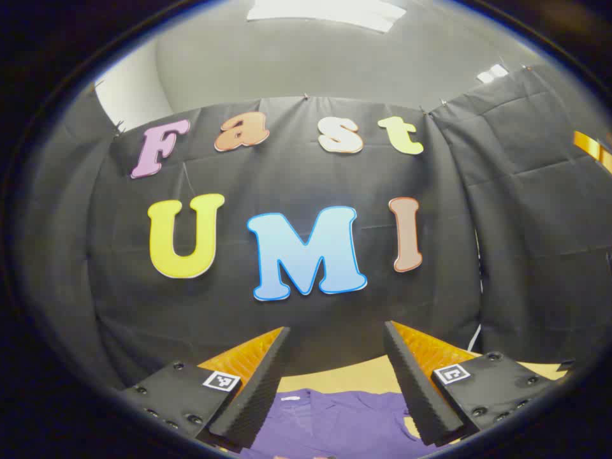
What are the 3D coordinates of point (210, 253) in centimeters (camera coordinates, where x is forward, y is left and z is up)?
(72.9, 37.4, -10.2)

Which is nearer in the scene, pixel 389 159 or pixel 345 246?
pixel 345 246

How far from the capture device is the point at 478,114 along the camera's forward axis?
607mm

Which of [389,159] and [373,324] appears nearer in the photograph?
[373,324]

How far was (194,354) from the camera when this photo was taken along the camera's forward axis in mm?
587

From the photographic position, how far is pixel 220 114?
3.043 feet

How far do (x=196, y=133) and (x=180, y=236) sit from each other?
2.101ft

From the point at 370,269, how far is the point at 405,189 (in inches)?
18.10

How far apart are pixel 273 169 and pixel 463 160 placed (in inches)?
39.80

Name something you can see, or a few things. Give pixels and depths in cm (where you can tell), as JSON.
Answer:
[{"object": "purple garment", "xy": [337, 424]}, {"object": "tan table", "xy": [363, 376], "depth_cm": 56.4}]

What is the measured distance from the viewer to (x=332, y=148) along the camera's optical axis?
88.0 cm

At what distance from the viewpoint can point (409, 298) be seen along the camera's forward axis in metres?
0.731

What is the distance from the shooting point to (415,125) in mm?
978

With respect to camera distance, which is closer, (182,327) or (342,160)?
(182,327)

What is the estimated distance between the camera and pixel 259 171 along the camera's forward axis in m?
0.830

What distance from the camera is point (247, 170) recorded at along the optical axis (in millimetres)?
831

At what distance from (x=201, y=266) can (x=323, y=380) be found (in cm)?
69.1

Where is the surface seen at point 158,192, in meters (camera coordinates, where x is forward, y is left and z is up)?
(0.781, 0.723, 0.204)
